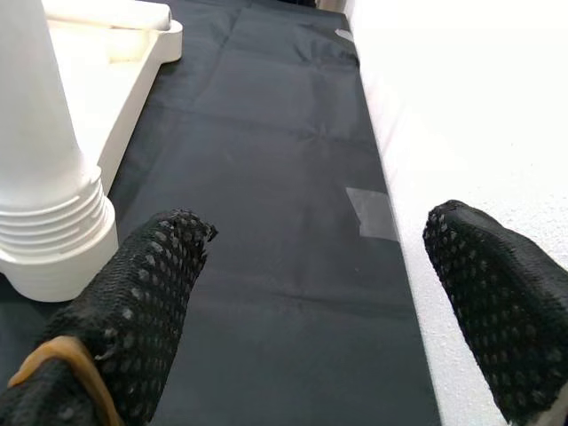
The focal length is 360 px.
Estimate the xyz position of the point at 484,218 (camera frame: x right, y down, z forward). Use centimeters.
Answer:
(4.5, 0.2, 8.1)

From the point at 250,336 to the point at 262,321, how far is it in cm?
1.3

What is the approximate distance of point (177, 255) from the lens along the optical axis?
0.08 m

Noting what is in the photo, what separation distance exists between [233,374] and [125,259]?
150 millimetres

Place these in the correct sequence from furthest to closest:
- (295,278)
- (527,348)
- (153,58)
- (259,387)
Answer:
(153,58) → (295,278) → (259,387) → (527,348)

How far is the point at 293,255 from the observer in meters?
0.27

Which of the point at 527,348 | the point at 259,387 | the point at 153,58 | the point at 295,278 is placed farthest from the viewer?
the point at 153,58

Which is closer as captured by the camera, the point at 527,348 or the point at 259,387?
the point at 527,348

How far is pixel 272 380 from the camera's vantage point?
19.6 cm

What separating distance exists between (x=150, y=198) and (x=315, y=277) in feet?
0.45

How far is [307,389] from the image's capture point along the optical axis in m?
0.20

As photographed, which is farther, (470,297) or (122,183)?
(122,183)

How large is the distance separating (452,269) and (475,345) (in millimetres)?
17

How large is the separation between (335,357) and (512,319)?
164mm

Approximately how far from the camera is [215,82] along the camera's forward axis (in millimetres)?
433

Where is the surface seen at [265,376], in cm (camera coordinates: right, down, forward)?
(-1.0, 9.2, 19.6)

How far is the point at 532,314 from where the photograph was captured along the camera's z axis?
61 mm

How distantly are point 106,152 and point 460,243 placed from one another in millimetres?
251

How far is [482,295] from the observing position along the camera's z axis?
7.2cm

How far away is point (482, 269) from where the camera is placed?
0.236 ft

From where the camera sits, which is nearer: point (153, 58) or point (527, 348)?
point (527, 348)

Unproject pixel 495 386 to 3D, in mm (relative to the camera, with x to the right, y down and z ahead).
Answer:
(40, 33, 67)

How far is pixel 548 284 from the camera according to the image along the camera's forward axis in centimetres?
6.1
